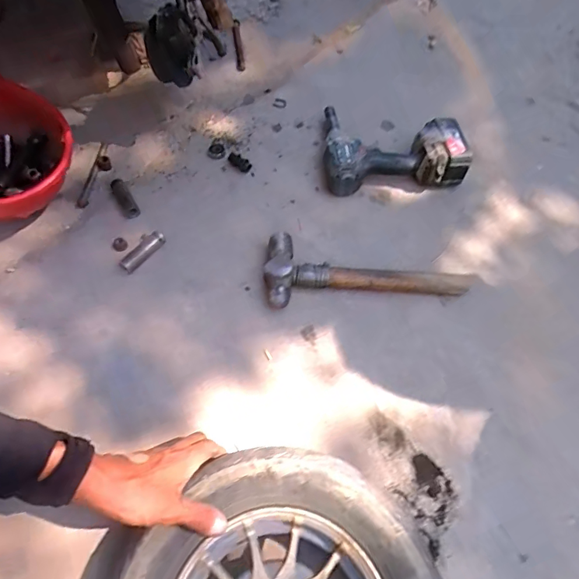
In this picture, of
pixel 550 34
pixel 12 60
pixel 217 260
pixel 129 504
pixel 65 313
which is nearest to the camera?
pixel 129 504

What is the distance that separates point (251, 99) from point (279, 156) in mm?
169

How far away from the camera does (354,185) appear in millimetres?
747

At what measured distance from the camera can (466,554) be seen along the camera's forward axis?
1.762 ft

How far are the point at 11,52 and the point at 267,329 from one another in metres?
0.719

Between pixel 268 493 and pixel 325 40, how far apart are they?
0.916m

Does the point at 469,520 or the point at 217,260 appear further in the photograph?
the point at 217,260

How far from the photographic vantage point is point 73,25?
735 mm

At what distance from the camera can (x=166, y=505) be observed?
0.431m

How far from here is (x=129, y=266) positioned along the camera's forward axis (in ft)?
2.185

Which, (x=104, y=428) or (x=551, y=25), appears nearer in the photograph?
(x=104, y=428)

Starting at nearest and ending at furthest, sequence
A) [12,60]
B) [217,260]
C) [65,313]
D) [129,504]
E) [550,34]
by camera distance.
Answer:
[129,504], [65,313], [217,260], [12,60], [550,34]

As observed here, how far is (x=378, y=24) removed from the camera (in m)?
1.024

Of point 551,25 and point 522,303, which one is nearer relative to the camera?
point 522,303

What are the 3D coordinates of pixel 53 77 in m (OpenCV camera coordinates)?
(-0.476, -0.427, 0.862)

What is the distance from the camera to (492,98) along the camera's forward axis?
93.3 cm

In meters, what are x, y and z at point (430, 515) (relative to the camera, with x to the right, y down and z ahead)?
(0.164, 0.263, 0.551)

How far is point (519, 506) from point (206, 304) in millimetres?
471

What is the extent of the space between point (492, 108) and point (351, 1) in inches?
18.88

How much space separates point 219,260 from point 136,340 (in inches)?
6.72

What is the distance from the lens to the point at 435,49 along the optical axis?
99.2 cm

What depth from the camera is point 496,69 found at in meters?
0.976

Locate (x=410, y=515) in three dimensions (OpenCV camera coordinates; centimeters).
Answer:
(14.1, 26.3, 55.0)
